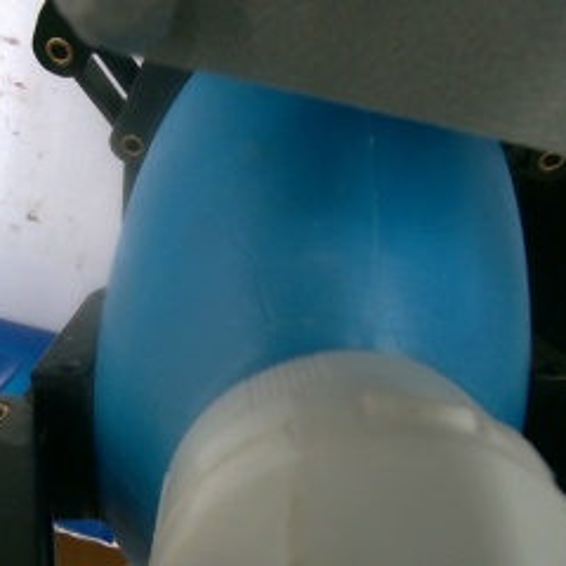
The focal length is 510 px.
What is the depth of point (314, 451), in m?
0.056
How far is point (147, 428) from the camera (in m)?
0.080
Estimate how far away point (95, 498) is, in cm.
9.2
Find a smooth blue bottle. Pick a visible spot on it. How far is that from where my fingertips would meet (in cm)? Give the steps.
Where the fingertips would meet: at (273, 317), depth ≈ 11.4 cm
Smooth blue bottle: at (321, 239), depth ≈ 7.3 cm
Forward = object depth − fingertip depth = 7.3 − 11.4 = -4.1 cm
Right of the fingertips ≈ 0.4 cm
Down from the fingertips ≈ -1.4 cm
Distance = √(forward² + right² + down²) = √((-4.1)² + 0.4² + (-1.4)²) = 4.4 cm
